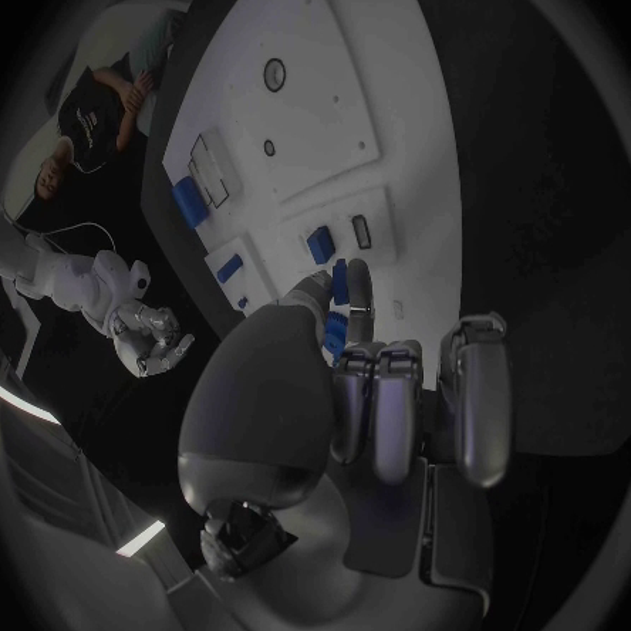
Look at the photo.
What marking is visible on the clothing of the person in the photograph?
Light-coloured printing on a dark shirt
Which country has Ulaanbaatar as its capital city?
Mongolia
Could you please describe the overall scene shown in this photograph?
A dark metallic robotic hand extends over a white surface on which blue pieces and pale boards with openings are arranged. A second, lighter robotic hand appears on the left, and a person in a dark shirt is visible in the upper left. The view is dim and distorted by a wide-angle lens.
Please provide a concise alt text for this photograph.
A robotic hand reaches over a white work surface holding blue parts while a person sits nearby.
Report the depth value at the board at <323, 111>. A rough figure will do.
Approx. 11 centimeters.
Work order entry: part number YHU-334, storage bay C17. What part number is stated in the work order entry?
YHU-334
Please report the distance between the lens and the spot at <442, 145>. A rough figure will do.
Approx. 9 centimeters.
